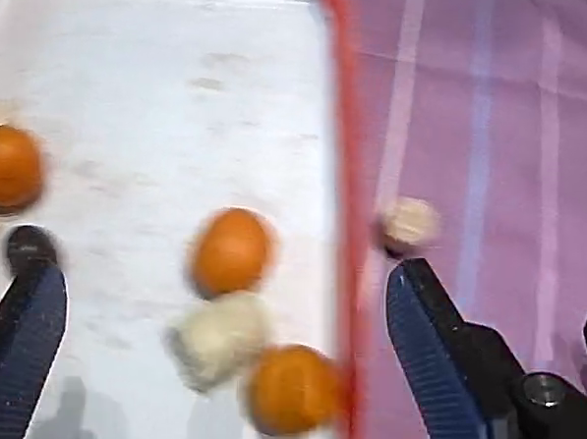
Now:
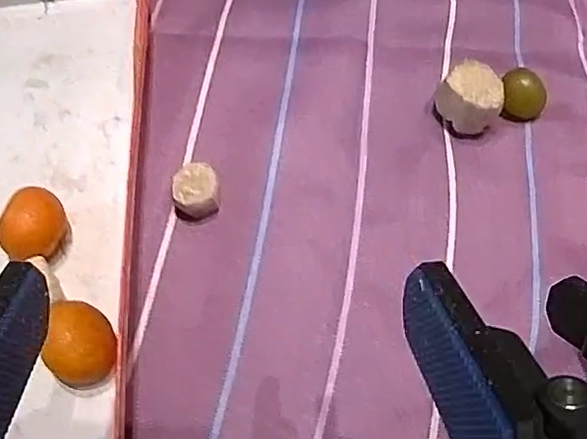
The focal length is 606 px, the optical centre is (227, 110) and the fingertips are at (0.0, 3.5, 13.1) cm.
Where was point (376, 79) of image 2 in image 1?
[553, 128]
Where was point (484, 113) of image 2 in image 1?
out of view
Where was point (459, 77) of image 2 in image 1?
out of view
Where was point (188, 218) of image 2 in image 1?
[393, 256]
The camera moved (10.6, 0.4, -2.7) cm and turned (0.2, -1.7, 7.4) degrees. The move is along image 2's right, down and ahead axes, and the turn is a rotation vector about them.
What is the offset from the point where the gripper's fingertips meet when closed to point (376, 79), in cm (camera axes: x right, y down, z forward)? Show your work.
In image 1: (553, 128)
Lens distortion: too large to triangulate
Depth ≈ 31.5 cm
Right of the camera ≈ 7.9 cm
Down from the camera ≈ -1.7 cm
From the fingertips = (right, down, depth) − fingertips = (7.9, -1.7, 31.5) − (0.0, 3.5, 13.1) = (7.9, -5.2, 18.4) cm
Between the fingers? no
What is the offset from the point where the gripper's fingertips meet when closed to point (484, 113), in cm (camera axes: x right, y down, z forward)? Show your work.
In image 1: out of view, so can't triangulate
Depth ≈ 27.2 cm
Right of the camera ≈ 12.4 cm
Down from the camera ≈ 0.2 cm
From the fingertips = (right, down, depth) − fingertips = (12.4, 0.2, 27.2) − (0.0, 3.5, 13.1) = (12.4, -3.3, 14.1) cm
Between the fingers? no
